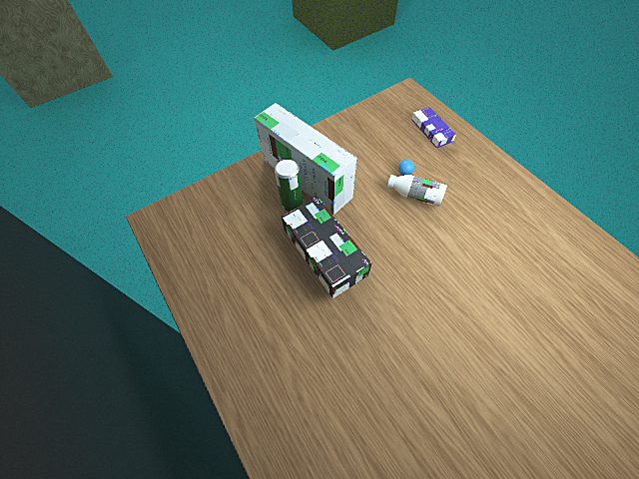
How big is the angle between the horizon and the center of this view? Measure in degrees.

60

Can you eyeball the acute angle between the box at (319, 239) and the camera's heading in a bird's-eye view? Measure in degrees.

31

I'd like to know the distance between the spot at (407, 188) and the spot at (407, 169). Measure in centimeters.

7

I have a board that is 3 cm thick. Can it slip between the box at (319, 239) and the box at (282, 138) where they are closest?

no

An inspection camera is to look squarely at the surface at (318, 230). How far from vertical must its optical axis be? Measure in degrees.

0

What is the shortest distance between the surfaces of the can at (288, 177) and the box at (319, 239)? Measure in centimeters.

3

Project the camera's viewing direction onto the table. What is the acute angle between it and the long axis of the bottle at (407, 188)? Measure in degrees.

66

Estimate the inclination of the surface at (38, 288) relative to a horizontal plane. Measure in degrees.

90

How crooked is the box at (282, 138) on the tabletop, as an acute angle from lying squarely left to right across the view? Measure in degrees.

44

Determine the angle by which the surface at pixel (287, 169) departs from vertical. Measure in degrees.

90

